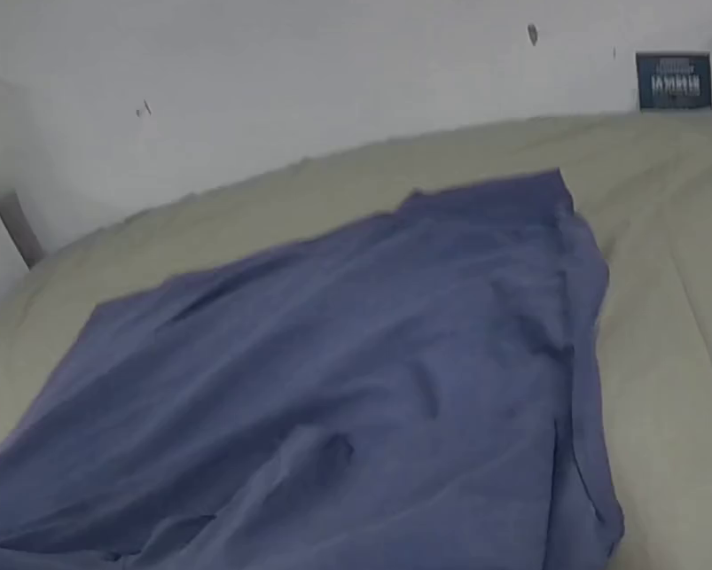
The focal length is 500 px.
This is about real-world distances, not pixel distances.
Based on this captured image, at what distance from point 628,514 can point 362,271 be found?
0.926 ft

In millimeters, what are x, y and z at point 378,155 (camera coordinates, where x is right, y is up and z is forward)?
(36, 255, 990)

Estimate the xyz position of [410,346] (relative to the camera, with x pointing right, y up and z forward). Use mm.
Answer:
(36, -40, 331)

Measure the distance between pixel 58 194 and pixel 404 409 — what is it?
1.632m

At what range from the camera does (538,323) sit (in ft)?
1.023

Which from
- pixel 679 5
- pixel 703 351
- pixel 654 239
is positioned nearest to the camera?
pixel 703 351

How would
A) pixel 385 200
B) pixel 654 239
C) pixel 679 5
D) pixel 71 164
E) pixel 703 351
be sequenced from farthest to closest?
pixel 71 164
pixel 679 5
pixel 385 200
pixel 654 239
pixel 703 351

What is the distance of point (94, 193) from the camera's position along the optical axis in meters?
1.475

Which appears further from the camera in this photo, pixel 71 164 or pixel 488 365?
pixel 71 164

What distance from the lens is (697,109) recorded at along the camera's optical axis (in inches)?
38.23

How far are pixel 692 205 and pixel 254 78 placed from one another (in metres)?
1.058

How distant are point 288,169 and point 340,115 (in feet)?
0.690

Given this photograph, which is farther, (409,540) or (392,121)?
(392,121)

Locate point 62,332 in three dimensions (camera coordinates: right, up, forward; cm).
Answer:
(-46.1, -4.4, 72.2)

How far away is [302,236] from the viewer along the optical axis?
0.682 metres

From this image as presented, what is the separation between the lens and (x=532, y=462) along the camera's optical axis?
0.214 meters

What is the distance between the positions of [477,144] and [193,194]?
2.556ft

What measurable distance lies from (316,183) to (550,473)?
785 millimetres

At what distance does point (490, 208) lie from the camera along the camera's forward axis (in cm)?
47.8

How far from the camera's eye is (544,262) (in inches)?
14.85

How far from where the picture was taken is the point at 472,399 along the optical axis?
0.270 meters

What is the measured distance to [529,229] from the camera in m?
0.438

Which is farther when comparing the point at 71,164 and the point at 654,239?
the point at 71,164
